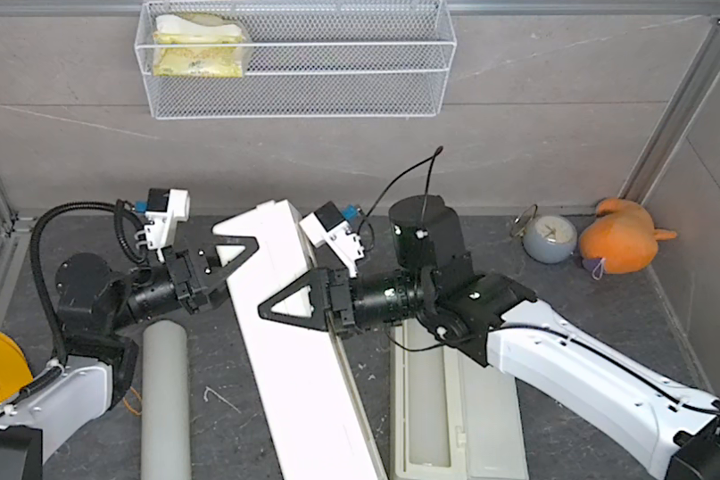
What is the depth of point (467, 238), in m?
1.201
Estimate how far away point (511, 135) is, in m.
1.132
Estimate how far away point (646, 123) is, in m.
1.107
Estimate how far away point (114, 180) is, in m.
1.204
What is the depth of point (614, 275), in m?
1.122
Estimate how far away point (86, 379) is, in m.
0.629
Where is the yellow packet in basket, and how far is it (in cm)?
(211, 46), 88.3 cm
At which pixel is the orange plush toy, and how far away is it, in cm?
(624, 235), 109.0 cm
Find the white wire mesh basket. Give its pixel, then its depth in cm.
(232, 59), 87.8 cm
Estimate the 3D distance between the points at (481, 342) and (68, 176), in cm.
87.3
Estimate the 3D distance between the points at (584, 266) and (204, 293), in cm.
73.2
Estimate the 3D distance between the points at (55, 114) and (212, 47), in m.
0.357
